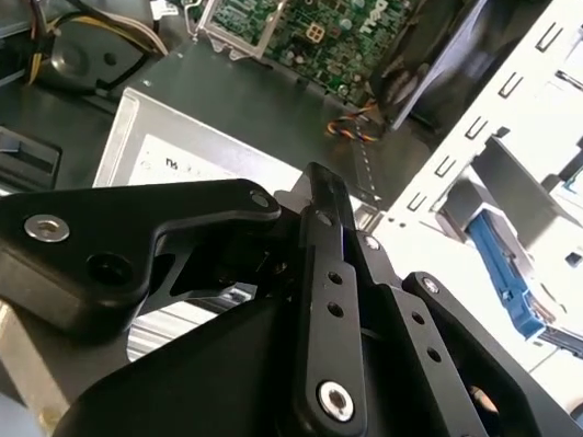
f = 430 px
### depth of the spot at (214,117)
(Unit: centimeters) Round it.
22 cm

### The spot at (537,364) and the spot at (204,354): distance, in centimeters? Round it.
58 cm

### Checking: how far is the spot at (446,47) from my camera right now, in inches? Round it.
7 in

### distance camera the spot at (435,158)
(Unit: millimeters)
197 mm

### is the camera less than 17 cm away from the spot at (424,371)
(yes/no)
Yes

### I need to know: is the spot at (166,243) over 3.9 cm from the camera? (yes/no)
Yes

